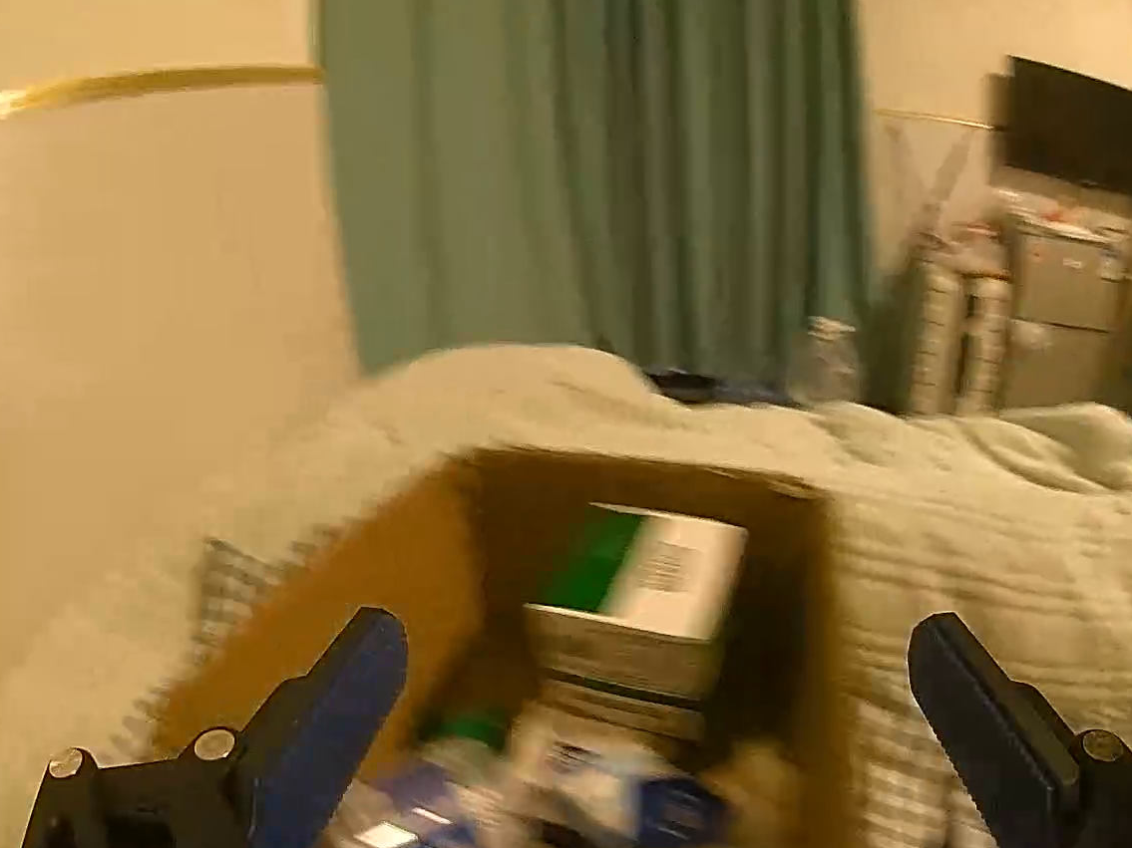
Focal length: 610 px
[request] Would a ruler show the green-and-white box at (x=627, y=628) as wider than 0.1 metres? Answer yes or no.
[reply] no
